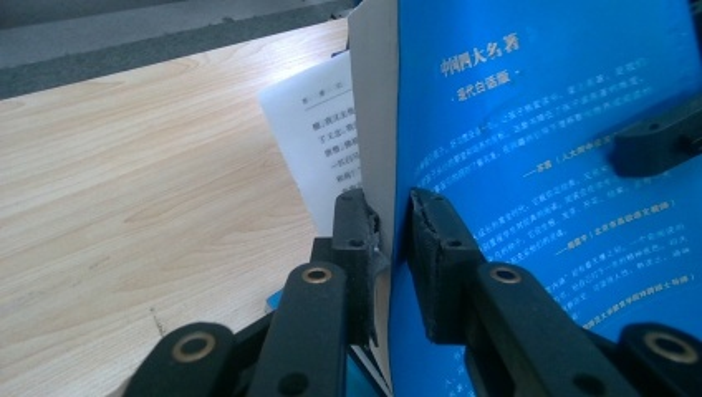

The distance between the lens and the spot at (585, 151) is 151 mm.
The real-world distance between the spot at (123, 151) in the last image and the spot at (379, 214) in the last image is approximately 319 mm.
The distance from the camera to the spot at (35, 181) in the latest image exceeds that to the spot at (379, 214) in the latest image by 197 mm.
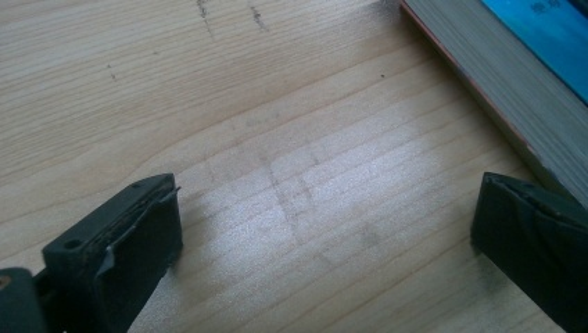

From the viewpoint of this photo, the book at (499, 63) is 86 mm away.
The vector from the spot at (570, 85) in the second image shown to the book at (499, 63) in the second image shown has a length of 18 mm.
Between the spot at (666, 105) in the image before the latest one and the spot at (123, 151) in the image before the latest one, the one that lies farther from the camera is the spot at (123, 151) in the image before the latest one.
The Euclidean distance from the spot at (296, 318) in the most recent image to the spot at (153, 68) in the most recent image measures 106 mm.
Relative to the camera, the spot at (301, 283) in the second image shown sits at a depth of 92 mm.
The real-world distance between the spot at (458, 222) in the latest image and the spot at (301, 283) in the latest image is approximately 55 mm.
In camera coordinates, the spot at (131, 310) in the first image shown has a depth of 256 mm.
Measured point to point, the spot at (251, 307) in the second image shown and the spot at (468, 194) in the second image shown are 80 mm apart.
